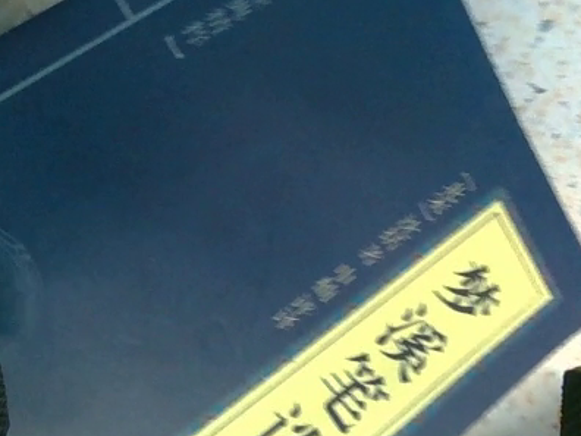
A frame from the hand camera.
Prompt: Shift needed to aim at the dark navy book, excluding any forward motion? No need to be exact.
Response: Left: 9 mm, up: 15 mm

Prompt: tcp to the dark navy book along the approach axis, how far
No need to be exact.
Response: 36 mm

